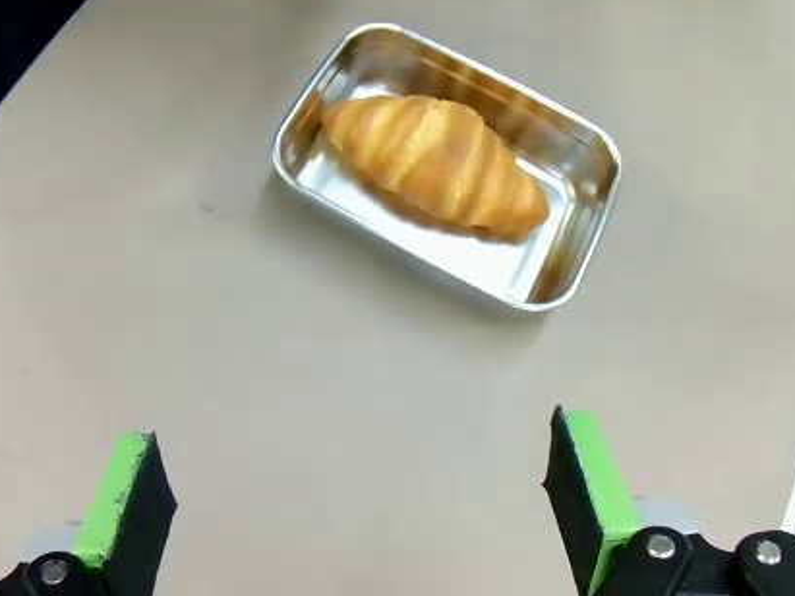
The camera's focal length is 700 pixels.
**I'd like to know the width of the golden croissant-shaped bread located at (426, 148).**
69 mm.

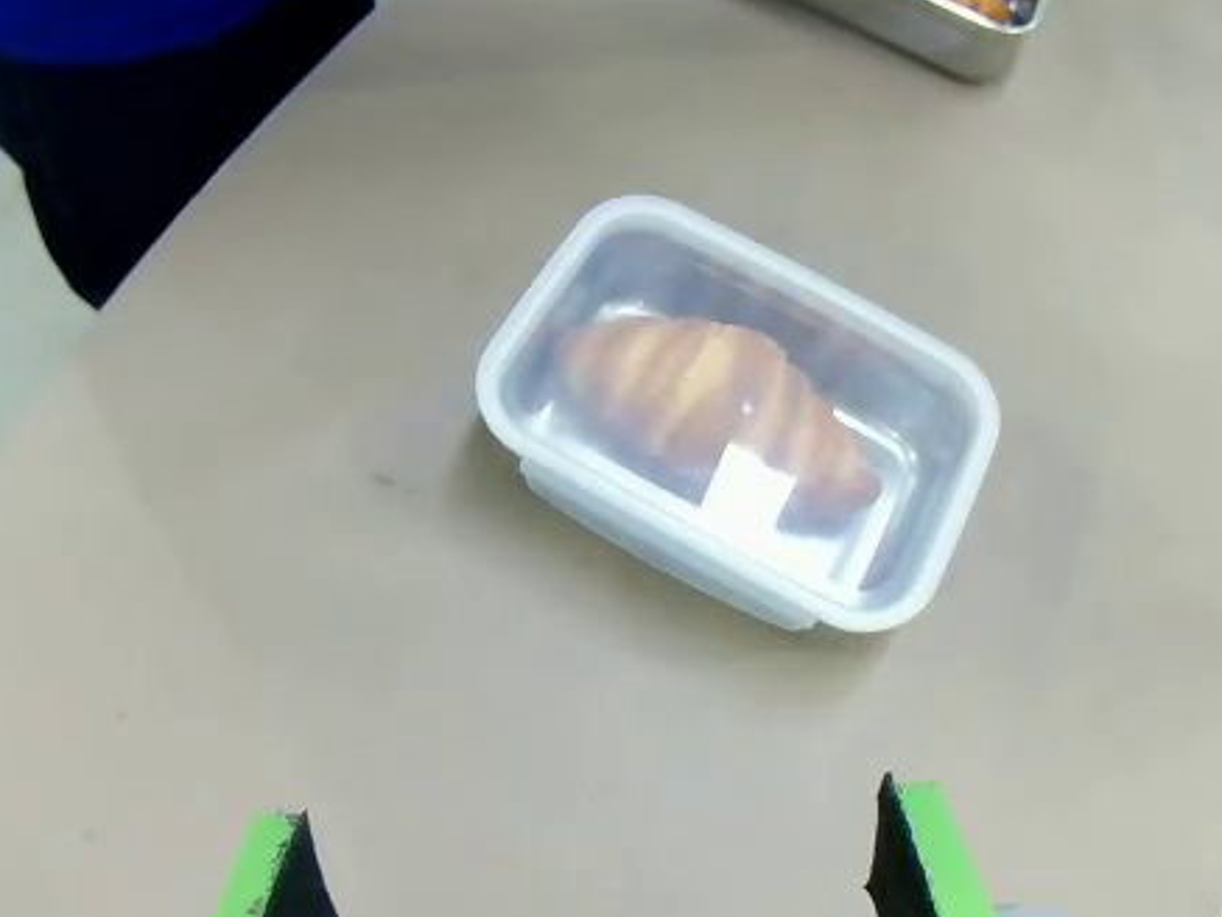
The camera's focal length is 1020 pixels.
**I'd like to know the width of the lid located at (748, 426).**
137 mm.

